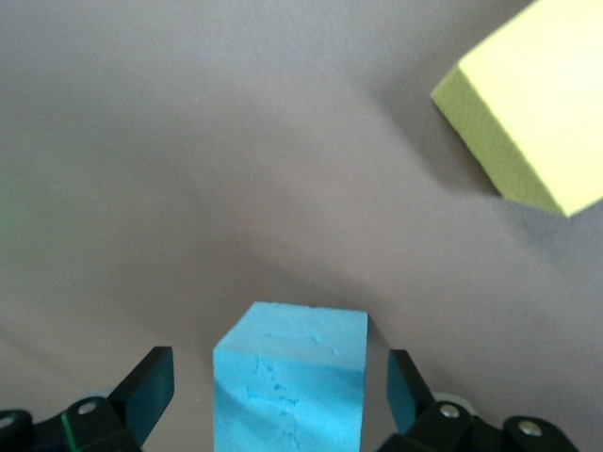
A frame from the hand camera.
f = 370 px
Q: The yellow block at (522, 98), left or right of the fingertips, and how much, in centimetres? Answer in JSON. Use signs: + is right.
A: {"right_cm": 7.6}
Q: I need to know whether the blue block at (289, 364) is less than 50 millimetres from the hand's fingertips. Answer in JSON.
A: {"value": true}
